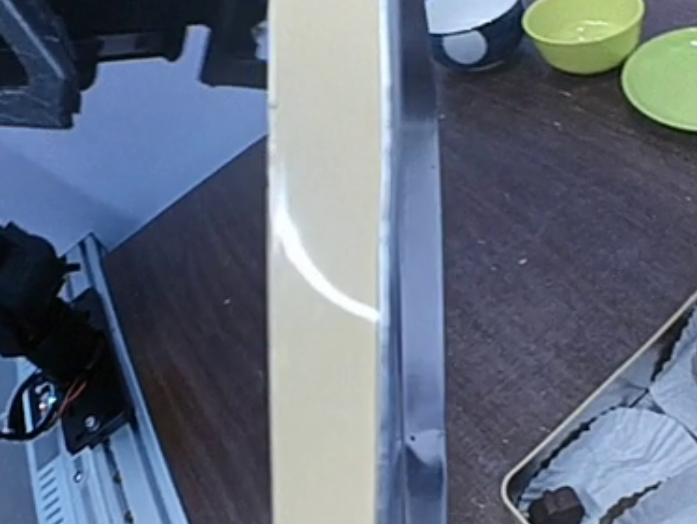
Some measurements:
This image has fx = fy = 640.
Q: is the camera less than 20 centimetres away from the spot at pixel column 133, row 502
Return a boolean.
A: false
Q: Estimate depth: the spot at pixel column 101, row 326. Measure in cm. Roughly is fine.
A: 57 centimetres
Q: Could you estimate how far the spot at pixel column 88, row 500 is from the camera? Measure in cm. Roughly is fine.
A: 43 centimetres
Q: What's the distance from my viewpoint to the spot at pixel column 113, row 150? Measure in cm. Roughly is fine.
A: 67 centimetres
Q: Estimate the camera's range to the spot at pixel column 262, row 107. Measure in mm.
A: 722 millimetres
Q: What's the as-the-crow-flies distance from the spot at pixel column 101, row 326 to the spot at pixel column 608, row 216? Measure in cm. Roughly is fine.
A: 45 centimetres
